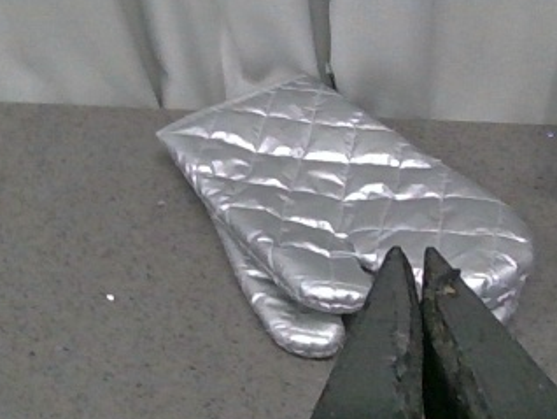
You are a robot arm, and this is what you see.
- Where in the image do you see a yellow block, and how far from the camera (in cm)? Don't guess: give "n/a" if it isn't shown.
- n/a
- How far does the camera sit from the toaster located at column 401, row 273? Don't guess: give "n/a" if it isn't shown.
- n/a
